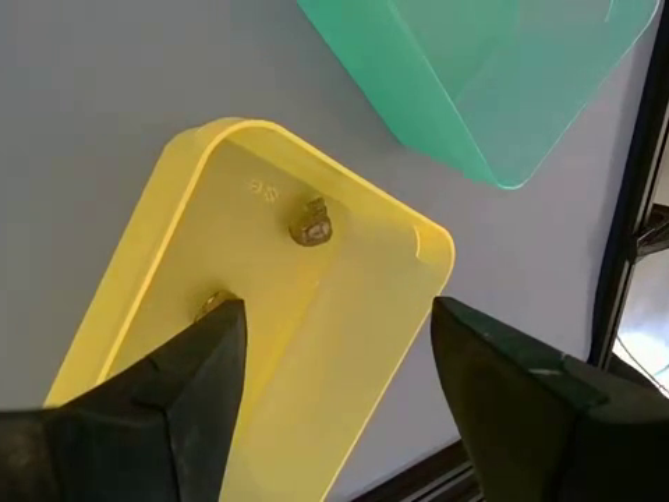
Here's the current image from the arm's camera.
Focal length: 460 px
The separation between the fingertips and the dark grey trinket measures 11.6 cm.
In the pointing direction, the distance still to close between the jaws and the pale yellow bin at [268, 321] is 11.9 cm.
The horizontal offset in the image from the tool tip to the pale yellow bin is 2.5 cm to the left.
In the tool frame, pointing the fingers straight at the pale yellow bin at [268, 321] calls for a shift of 2.5 cm to the left and 6.5 cm down.
